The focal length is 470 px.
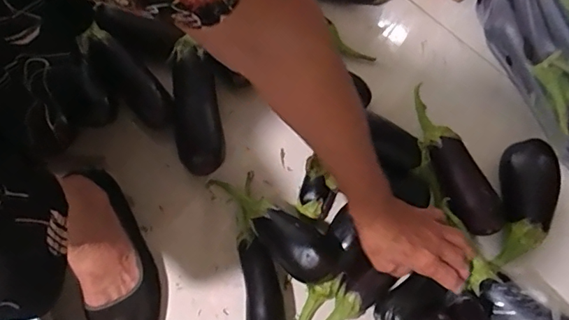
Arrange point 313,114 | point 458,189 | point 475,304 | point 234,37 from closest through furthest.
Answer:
point 234,37 < point 313,114 < point 475,304 < point 458,189

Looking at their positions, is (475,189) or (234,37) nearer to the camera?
(234,37)

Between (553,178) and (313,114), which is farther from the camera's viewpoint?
(553,178)

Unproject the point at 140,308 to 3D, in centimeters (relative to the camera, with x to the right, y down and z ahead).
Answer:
(-17.1, 17.7, 55.4)

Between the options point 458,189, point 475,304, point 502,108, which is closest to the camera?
point 475,304

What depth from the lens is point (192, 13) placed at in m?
0.292

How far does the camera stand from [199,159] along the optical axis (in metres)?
0.620

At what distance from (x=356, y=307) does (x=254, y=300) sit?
4.83 inches

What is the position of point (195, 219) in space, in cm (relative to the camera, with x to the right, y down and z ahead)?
(-12.0, 8.0, 62.6)

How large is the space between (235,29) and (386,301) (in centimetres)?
38.4

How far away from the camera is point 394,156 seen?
62.9cm

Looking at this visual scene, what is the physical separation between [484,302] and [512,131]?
0.249m

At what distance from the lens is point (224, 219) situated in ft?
2.061

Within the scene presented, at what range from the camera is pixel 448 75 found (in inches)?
28.39

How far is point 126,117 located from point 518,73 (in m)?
0.556

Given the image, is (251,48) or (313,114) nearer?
(251,48)

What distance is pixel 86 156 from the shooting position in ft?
2.098

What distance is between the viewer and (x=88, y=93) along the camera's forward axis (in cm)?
63.3

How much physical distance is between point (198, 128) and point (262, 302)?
0.245 metres

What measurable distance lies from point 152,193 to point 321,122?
33.5 cm

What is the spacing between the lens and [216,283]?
1.955 feet

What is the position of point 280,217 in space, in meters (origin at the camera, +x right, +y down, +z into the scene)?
(-0.005, 0.068, 0.551)

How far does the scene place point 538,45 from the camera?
596 millimetres
